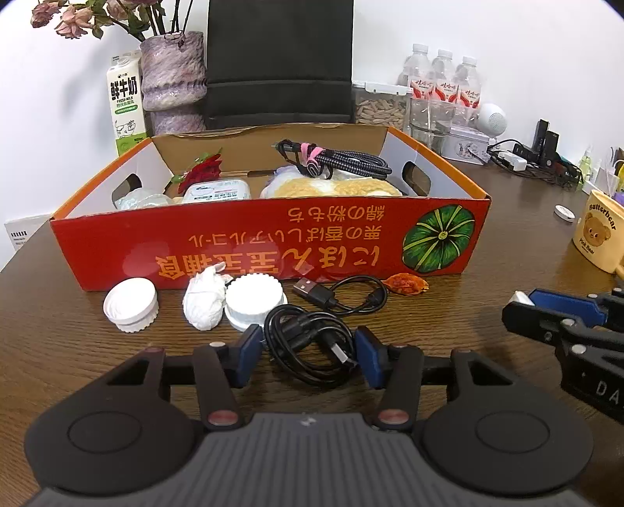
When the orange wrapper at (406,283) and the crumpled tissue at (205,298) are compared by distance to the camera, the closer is the crumpled tissue.
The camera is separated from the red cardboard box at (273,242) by 18.2cm.
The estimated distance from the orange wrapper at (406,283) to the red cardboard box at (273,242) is 9.7cm.
